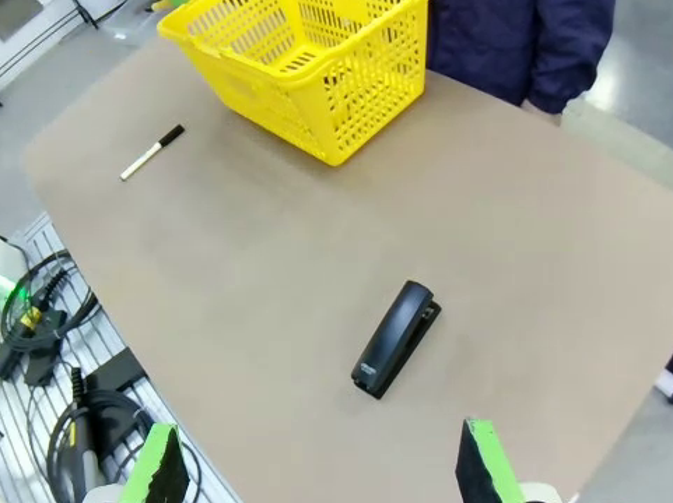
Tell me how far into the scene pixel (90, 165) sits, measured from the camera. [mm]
approximately 858 millimeters
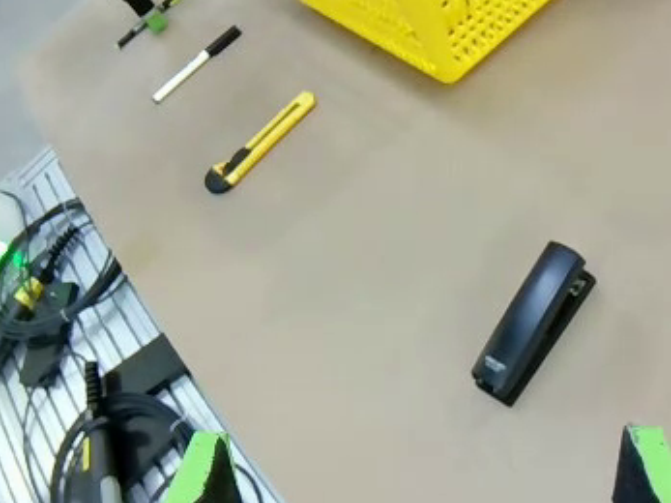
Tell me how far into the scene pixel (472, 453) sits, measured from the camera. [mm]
approximately 484 millimeters
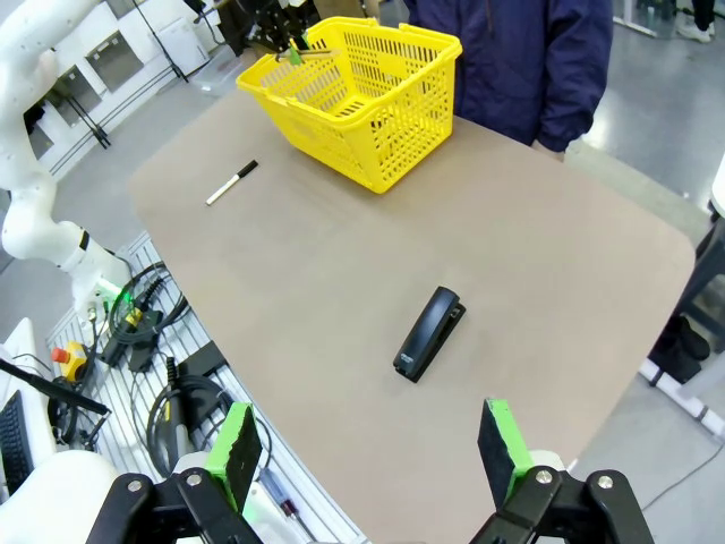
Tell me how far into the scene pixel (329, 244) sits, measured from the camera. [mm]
approximately 656 millimeters
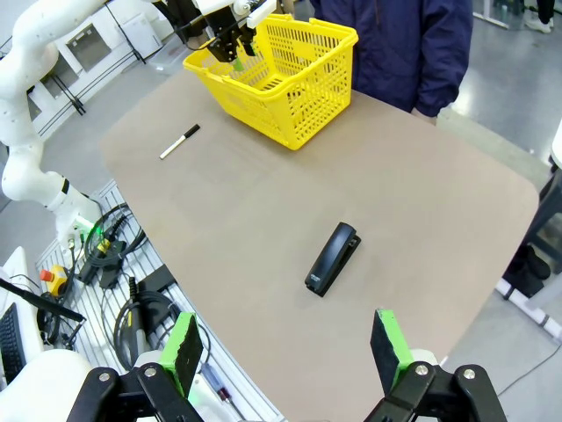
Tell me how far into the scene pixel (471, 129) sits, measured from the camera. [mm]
approximately 1673 millimeters
